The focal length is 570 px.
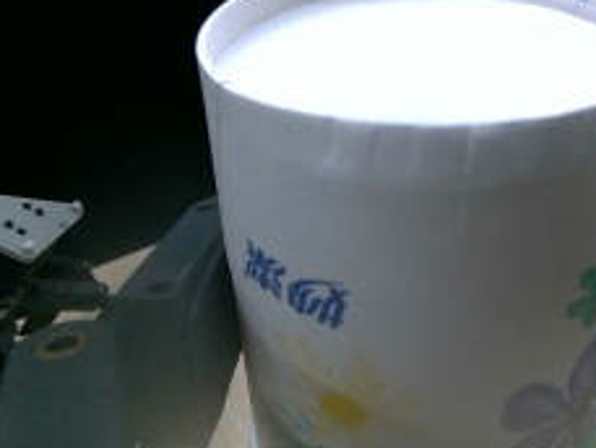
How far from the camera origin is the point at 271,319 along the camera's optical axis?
0.070m

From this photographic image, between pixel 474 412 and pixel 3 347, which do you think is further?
pixel 3 347

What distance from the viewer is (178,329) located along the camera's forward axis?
7.3 cm

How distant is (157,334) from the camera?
0.243ft

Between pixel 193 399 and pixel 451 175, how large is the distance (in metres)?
0.046

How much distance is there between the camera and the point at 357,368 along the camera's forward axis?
0.066m

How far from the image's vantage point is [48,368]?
6.5 cm

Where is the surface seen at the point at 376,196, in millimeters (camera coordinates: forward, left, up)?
(53, -7, 3)

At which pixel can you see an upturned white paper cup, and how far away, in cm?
[435, 235], 5.4 cm

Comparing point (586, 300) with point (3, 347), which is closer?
point (586, 300)

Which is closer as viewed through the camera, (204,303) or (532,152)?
(532,152)

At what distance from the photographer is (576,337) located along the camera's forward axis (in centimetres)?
6.3

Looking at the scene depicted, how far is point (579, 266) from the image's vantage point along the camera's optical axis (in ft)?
0.189

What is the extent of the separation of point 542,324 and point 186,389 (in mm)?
45

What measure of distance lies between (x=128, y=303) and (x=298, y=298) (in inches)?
0.90

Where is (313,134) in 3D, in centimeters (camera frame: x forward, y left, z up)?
(5.3, -0.2, 0.8)

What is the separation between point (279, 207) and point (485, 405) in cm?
3.3

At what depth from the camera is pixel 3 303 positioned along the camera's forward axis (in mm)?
365
